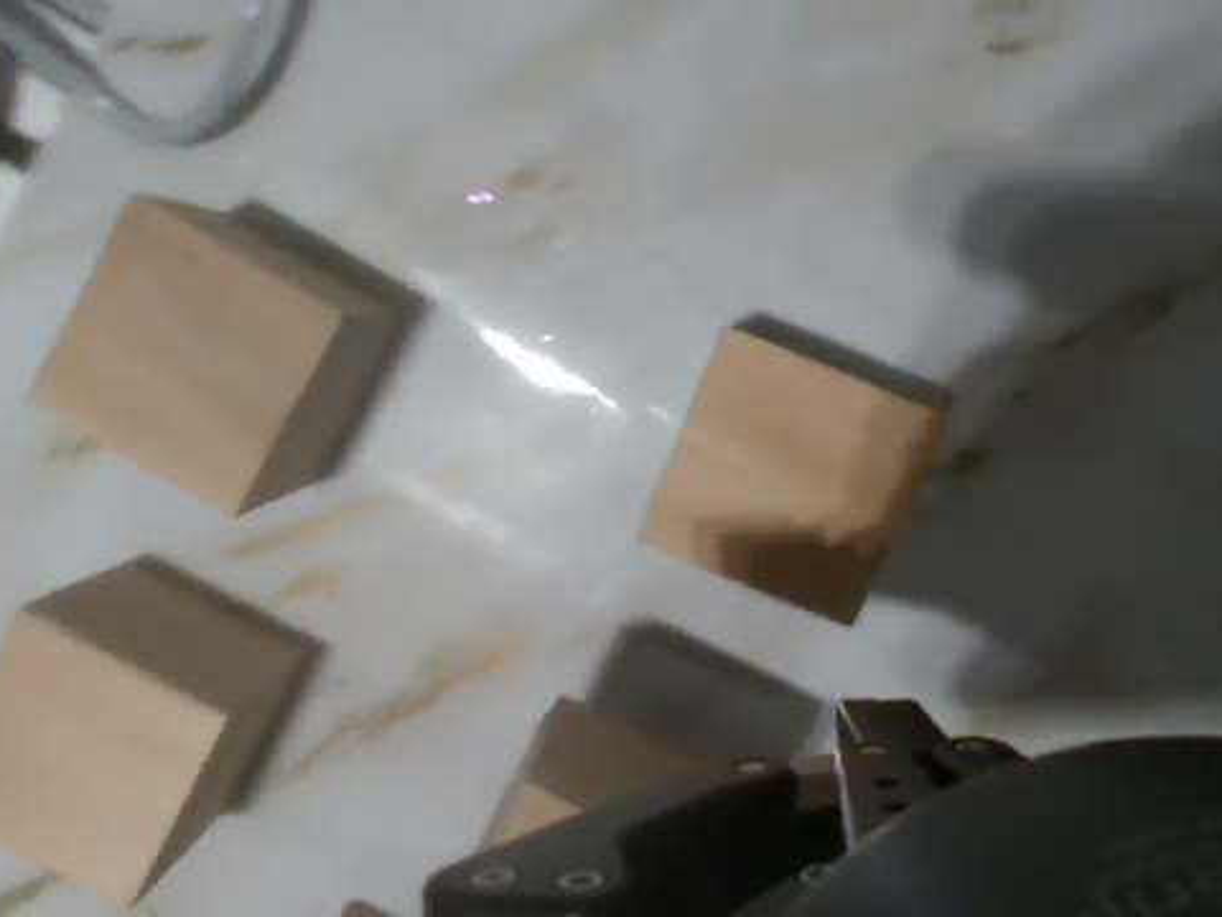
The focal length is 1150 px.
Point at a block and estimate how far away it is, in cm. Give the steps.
Position in the image: (138, 683)
Edges: (45, 865), (191, 582)
Apparent span = √((191 − 45)² + (865 − 582)²) = 318 px
Actual span ≈ 8.7 cm
Depth = focal length × actual span ÷ apparent span = 1150 × 8.7 ÷ 318 = 31.5 cm
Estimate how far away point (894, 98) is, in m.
0.333
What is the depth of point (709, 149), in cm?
33.6
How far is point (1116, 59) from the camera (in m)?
0.329
